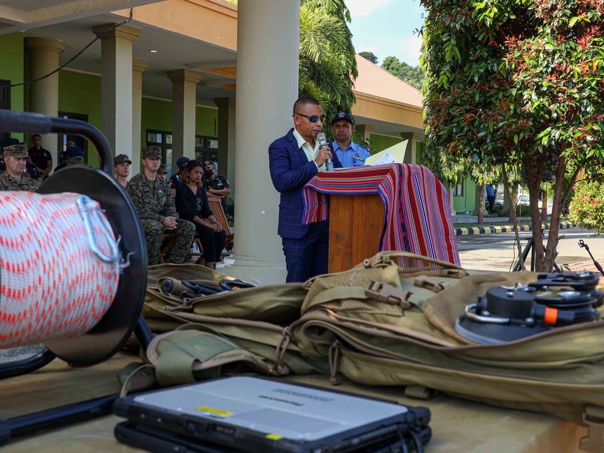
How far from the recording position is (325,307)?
1874mm

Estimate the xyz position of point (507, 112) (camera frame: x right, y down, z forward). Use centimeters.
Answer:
(181, -100, 588)

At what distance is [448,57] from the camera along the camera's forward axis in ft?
19.7

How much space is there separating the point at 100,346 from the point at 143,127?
63.0 feet

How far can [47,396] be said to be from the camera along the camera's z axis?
5.99 ft

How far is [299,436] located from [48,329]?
29.2 inches

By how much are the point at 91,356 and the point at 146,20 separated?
10719 millimetres

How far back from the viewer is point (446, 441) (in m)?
1.47

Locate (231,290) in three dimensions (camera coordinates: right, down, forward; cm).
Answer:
(-24, 22, 232)

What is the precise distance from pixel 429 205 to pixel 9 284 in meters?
2.90

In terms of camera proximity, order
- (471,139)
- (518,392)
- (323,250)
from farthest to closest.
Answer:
(471,139) → (323,250) → (518,392)

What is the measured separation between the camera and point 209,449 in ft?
4.24

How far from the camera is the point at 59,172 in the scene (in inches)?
73.5

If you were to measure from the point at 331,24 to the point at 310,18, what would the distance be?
611 millimetres

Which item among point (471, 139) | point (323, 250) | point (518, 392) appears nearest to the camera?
point (518, 392)

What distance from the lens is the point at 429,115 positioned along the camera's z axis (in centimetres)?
657

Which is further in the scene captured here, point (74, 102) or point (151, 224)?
point (74, 102)

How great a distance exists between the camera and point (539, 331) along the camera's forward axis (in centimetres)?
158

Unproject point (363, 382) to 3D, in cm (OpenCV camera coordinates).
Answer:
(16, 42, 180)

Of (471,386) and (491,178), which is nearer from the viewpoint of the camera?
(471,386)

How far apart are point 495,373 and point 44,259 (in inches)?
42.9

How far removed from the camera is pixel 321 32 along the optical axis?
54.8 ft

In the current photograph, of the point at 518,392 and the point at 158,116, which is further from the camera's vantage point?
the point at 158,116
